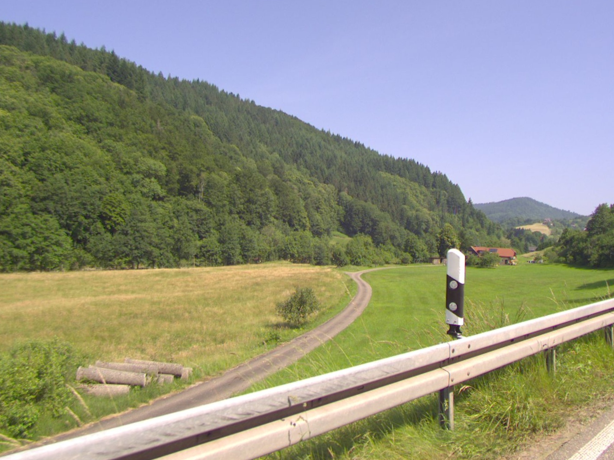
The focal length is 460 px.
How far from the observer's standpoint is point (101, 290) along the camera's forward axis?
7360cm

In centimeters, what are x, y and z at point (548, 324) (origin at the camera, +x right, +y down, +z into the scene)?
(1996, 751, 3809)

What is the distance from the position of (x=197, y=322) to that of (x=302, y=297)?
1226cm

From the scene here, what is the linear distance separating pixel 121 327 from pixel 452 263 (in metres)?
47.3

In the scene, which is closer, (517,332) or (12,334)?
(517,332)

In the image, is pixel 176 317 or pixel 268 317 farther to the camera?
pixel 268 317

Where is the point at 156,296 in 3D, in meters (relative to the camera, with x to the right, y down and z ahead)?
(-20.97, 8.90, 63.60)

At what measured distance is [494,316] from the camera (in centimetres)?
5052

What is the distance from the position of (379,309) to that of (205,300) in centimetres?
2405

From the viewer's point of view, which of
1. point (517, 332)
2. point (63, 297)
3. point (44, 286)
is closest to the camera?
point (517, 332)

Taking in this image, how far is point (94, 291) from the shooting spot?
242ft

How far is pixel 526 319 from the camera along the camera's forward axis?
45.0 metres

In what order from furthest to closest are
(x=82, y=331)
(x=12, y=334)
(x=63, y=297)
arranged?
(x=63, y=297) → (x=82, y=331) → (x=12, y=334)

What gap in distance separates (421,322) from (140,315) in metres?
31.2

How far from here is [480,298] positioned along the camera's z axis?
75714mm

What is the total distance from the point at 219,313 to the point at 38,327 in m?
20.1

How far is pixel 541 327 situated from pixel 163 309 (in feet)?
132

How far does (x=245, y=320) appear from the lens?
180ft

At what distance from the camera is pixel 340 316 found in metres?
57.4

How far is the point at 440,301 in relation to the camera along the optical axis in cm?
7311

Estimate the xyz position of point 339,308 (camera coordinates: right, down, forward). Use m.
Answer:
(4.69, 10.81, 65.37)

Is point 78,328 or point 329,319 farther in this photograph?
point 329,319

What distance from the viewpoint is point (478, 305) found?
66.7 meters
